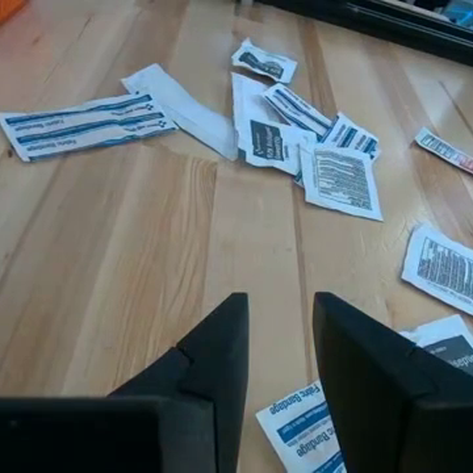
Rotate the picture so its right edge becomes the top. Is the red-print packet at (430, 142) now above or below the blue-striped bandage packet at (114, 120)? Above.
If the box drawn around the blue-striped bandage packet at (114, 120) is expanded until it covers the red-print packet at (430, 142) too, which vertical edge of the box stays where it was, the right or left one? Left.
